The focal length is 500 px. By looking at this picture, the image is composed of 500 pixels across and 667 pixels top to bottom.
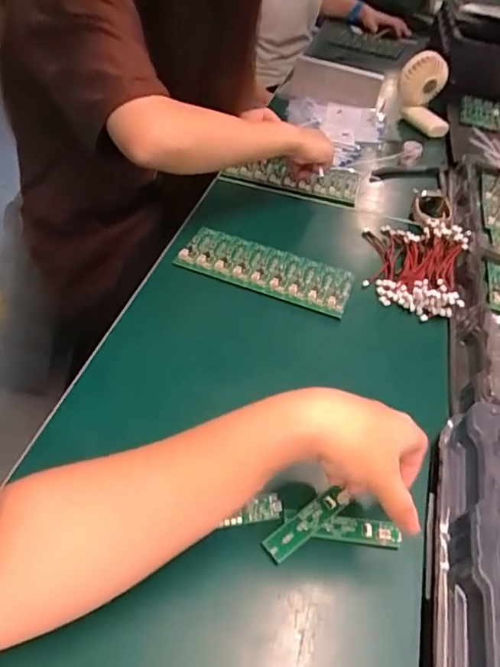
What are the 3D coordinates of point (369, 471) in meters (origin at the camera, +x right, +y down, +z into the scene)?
(0.071, 0.082, 0.294)

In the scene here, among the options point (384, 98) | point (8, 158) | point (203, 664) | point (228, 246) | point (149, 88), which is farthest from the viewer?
point (8, 158)

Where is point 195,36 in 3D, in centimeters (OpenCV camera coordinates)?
(-6.1, -33.0, 55.1)

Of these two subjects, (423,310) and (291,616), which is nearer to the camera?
(291,616)

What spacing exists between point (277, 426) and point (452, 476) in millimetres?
170

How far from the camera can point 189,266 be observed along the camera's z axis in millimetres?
555

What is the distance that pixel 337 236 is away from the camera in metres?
0.681

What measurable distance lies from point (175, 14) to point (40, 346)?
2.431ft

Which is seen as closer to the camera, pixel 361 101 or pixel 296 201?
pixel 296 201

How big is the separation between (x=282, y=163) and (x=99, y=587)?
0.599 meters

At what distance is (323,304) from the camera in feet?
1.720

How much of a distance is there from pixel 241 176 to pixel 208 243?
0.178 meters

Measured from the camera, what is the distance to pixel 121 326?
0.671m

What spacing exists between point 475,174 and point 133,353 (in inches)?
22.99

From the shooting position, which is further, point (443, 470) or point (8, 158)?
point (8, 158)

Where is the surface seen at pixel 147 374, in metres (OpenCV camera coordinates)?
(-0.142, 0.057, 0.692)

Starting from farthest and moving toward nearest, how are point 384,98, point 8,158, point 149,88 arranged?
point 8,158
point 384,98
point 149,88

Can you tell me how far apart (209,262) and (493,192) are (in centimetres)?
46.5

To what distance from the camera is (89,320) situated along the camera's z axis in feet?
2.911

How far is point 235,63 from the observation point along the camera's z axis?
23.34 inches

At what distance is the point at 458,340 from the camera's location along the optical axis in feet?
1.707

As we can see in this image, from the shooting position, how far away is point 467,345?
0.499 m

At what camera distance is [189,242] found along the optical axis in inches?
22.71
